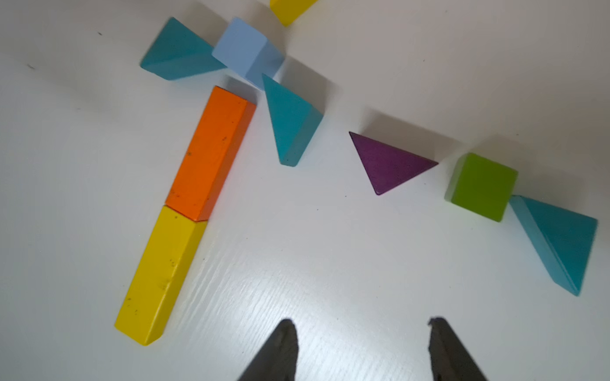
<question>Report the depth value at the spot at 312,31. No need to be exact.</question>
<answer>21 centimetres</answer>
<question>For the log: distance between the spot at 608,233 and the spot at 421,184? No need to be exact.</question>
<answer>12 centimetres</answer>
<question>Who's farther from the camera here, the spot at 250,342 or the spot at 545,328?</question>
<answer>the spot at 250,342</answer>
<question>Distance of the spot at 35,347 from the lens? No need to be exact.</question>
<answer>27 centimetres</answer>
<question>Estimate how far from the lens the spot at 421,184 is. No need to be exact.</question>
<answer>19 centimetres</answer>
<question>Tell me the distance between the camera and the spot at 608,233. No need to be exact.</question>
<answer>16 centimetres</answer>
